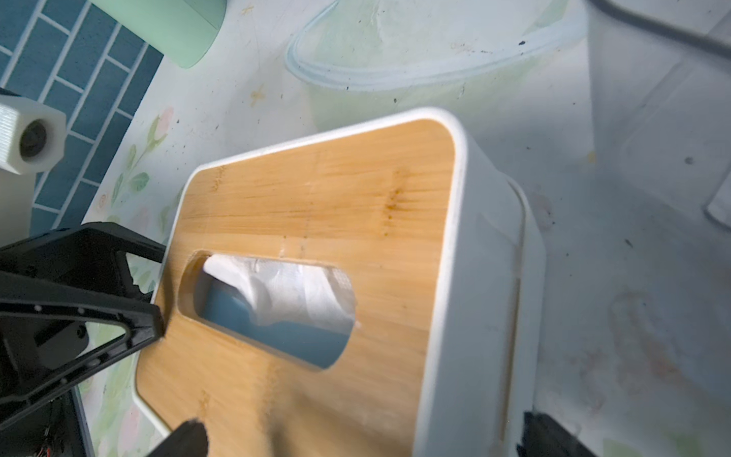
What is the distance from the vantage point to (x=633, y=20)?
179 millimetres

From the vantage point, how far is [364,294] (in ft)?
0.333

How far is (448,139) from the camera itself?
9.8cm

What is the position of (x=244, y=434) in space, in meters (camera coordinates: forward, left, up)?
(0.114, 0.041, -0.065)

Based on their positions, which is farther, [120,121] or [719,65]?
[120,121]

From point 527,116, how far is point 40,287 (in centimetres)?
25.6

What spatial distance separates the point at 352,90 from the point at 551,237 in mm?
181

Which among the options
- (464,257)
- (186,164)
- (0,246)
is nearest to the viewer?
(464,257)

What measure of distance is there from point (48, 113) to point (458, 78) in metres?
0.223

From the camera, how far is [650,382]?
0.138m

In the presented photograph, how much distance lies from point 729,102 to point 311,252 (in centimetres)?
18.4

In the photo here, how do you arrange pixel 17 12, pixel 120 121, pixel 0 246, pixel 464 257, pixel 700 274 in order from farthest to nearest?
pixel 120 121 > pixel 17 12 > pixel 0 246 > pixel 700 274 > pixel 464 257

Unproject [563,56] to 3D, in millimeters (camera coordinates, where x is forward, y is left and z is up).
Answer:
(193, -108, 88)

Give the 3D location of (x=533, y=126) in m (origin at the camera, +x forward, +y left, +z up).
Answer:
(0.191, -0.091, 0.052)

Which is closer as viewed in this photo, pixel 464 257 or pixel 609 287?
pixel 464 257

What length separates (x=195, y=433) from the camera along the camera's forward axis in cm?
8.7

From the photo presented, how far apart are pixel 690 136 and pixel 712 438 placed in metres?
0.112

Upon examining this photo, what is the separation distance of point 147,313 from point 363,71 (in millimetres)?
218

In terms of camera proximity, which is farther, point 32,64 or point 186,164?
point 32,64

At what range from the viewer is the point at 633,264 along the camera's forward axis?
0.497 feet

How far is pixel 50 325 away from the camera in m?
0.163

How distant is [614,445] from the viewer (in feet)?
0.452

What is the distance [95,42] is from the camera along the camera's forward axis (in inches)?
20.48
